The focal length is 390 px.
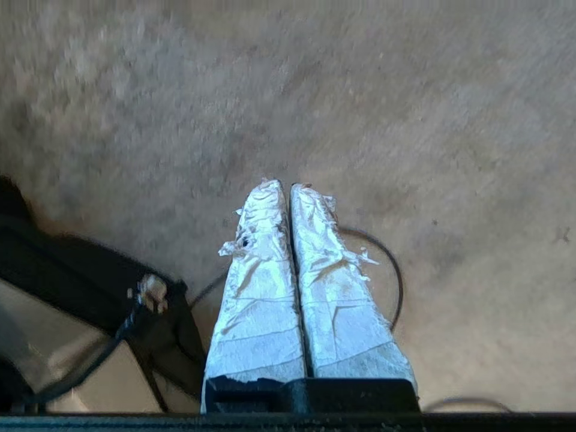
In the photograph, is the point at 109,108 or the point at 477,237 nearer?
the point at 109,108

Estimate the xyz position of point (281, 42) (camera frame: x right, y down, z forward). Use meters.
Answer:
(-0.009, -0.209, 0.466)

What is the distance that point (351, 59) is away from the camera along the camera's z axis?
1.586ft

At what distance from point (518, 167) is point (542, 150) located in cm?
3.7

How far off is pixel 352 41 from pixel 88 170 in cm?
37.5

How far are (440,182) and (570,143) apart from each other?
0.19 meters

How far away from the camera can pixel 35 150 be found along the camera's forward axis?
47.4 cm

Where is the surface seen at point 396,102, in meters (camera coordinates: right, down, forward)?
(0.139, -0.146, 0.511)

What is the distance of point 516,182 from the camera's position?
58.6 centimetres

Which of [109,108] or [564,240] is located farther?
[564,240]

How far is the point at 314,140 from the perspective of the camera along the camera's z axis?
51.5cm

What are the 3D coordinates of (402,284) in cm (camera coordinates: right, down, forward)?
(17.7, 10.8, 62.4)

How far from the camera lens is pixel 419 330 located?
664 mm

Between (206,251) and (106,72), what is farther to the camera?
(206,251)

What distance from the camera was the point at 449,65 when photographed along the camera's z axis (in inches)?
19.79

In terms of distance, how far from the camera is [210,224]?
54.1cm

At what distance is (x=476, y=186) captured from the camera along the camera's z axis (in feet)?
1.90

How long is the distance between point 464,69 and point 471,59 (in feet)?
0.05

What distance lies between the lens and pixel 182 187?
516 mm

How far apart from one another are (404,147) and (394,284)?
0.22 m

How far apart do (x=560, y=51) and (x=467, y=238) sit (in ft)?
0.88
